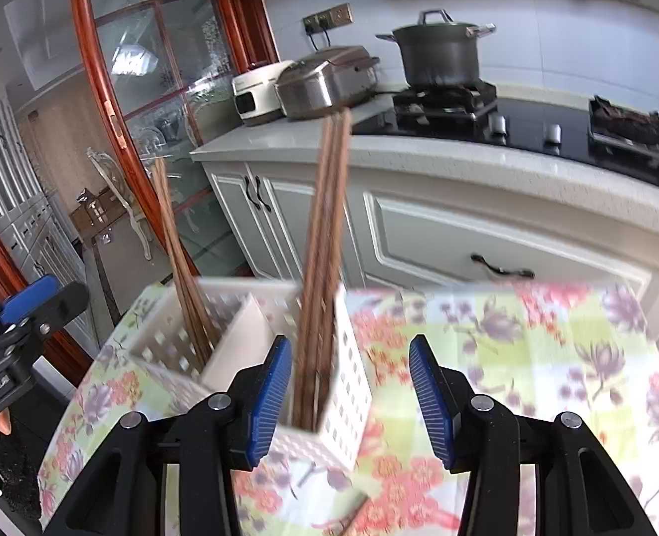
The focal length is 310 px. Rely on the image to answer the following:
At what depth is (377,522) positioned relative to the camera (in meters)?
0.178

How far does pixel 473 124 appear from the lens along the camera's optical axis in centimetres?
52.7

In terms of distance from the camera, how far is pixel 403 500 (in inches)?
7.39

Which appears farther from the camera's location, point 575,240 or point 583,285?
point 575,240

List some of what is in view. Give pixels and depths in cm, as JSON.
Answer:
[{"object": "cloth", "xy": [522, 369], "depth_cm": 24.4}, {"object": "caddy", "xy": [342, 389], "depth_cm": 18.6}]

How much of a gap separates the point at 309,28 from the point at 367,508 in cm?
147.4

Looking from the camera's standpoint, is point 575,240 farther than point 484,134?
No

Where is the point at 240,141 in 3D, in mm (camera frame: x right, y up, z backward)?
(-302, 419, -936)

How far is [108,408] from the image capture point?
1.060 ft

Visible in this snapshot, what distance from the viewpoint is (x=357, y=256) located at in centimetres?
81.4

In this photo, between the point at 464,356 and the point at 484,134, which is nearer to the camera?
the point at 464,356

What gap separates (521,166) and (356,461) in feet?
1.372

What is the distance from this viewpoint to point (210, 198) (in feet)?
4.680

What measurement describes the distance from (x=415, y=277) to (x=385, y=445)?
0.512 m

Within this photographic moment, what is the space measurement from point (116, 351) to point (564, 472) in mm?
564

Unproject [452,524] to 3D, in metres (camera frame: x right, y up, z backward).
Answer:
(0.090, -0.197, -0.159)

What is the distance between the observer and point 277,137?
80.0 cm

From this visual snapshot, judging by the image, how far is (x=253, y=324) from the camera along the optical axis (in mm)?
214
